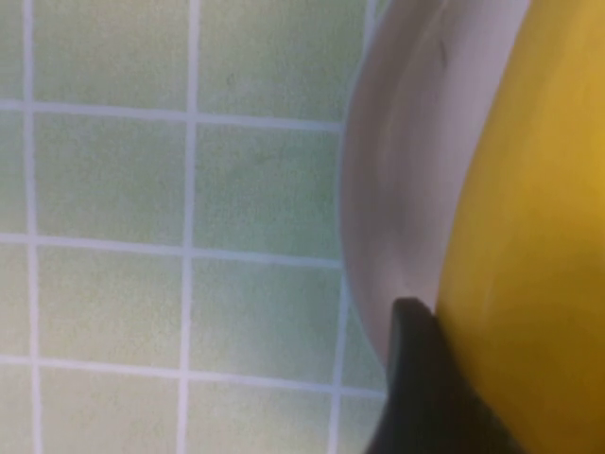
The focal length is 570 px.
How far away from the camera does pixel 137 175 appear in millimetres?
162

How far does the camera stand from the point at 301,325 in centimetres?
16.7

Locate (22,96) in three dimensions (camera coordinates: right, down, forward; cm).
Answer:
(-7.5, -3.8, 15.9)

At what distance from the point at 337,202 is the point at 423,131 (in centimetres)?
3.0

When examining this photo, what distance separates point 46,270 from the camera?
16.7cm

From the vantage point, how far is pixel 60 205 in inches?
6.45

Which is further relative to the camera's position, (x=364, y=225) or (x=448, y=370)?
(x=364, y=225)

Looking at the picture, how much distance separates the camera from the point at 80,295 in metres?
0.168

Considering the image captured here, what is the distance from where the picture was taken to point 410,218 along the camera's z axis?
0.159m

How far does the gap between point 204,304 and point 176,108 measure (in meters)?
0.057

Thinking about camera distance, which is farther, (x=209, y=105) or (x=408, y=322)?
(x=209, y=105)

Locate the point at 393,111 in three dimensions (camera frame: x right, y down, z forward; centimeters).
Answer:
(2.7, -3.3, 15.4)

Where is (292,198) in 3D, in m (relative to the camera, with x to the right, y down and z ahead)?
(0.000, -0.010, 0.161)

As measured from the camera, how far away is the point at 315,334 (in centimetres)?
16.8

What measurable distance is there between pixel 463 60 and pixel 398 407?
10.5 cm

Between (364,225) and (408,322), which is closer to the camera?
(408,322)

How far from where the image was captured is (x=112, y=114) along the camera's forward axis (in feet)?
0.522

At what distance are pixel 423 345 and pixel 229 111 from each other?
9.1 cm

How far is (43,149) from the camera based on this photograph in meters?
0.161

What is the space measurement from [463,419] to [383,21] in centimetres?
11.2

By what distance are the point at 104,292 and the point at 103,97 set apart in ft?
0.183
